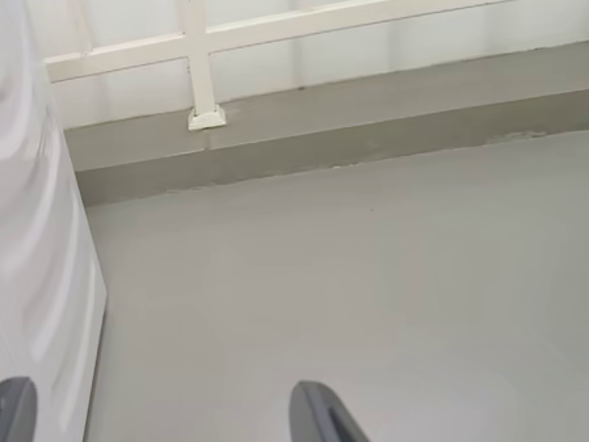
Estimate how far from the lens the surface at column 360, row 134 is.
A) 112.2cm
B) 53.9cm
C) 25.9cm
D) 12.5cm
A
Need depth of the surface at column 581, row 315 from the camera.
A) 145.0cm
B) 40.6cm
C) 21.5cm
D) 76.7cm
D
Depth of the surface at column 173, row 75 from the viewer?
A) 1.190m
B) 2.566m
A
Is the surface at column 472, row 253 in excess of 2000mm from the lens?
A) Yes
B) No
B
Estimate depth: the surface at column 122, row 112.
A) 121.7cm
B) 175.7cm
A
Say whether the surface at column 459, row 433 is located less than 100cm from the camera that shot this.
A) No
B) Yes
B
